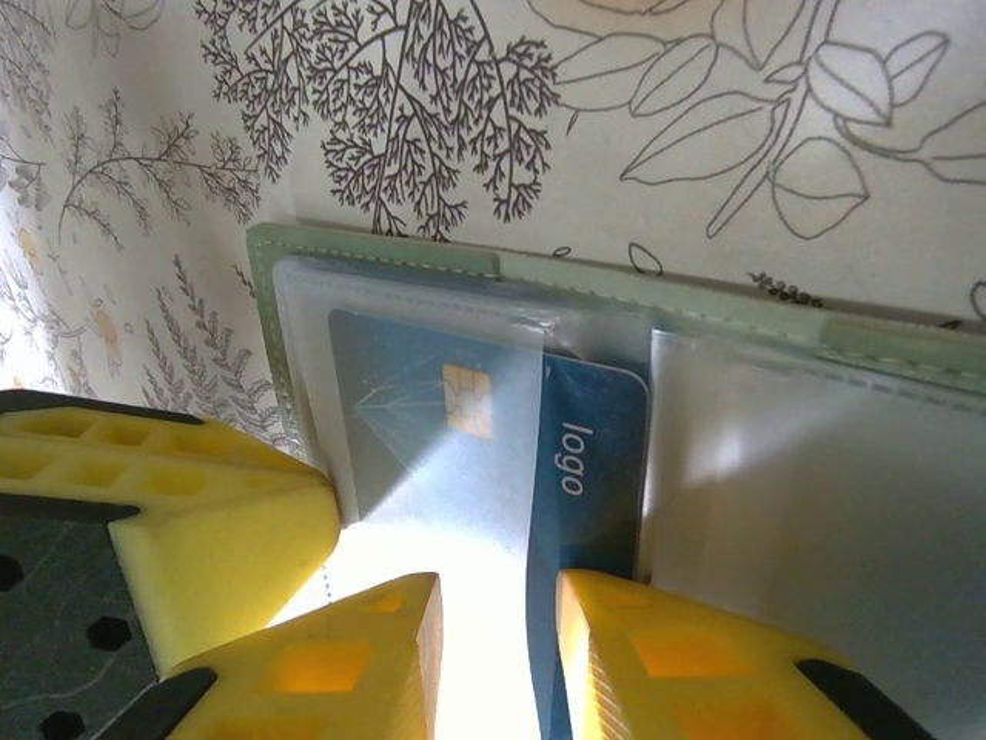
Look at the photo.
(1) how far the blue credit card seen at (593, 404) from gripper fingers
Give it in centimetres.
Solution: ~3.6 centimeters
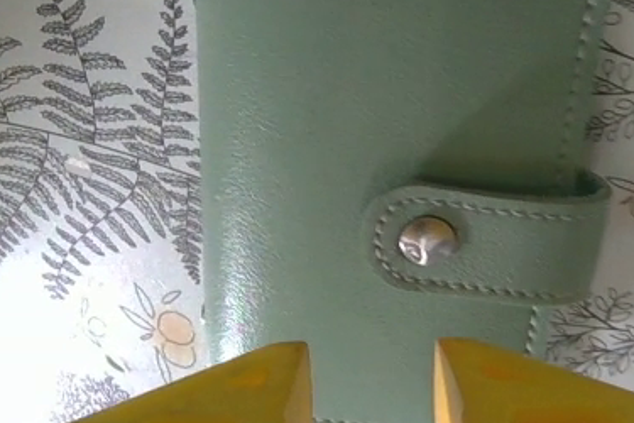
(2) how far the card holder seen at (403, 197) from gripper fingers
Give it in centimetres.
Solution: ~3.2 centimeters
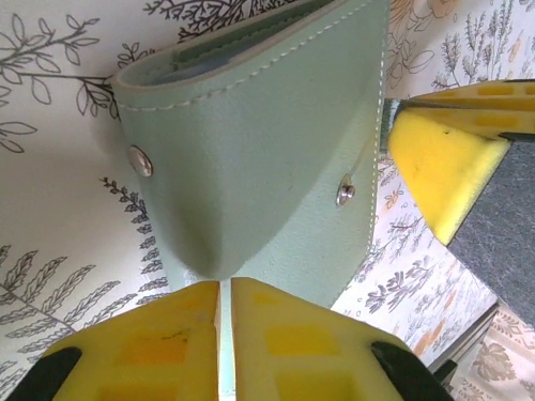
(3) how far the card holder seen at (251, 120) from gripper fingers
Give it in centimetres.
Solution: ~4.2 centimeters
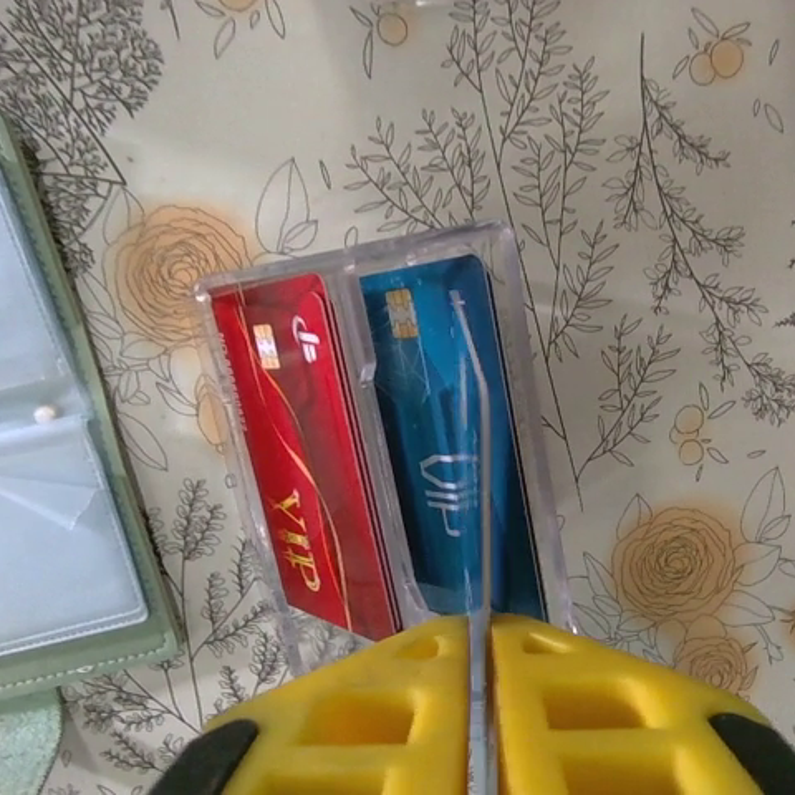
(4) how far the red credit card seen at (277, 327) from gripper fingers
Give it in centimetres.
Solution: ~9.1 centimeters
